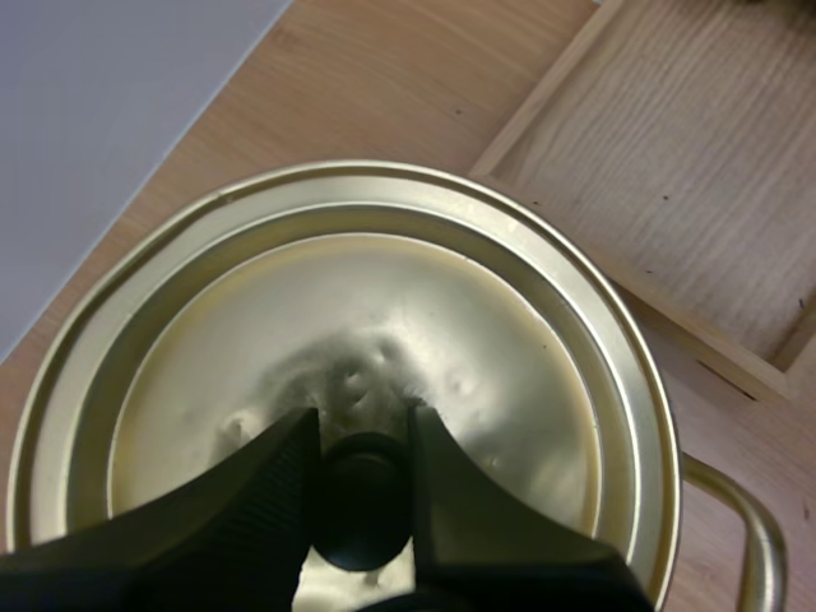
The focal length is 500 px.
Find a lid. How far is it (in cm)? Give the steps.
Location: (352, 290)
Opposite edges: (55, 342), (665, 395)
Apparent size = √((665 - 55)² + (395 - 342)²) = 612 px
True size ≈ 15.9 cm
Distance from the camera = focal length · true size / apparent size = 500 · 15.9 / 612 = 13.0 cm
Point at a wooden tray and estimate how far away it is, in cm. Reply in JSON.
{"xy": [661, 143], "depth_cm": 22.7}
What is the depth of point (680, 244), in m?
0.220
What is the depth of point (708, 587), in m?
0.206
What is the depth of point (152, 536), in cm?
6.3
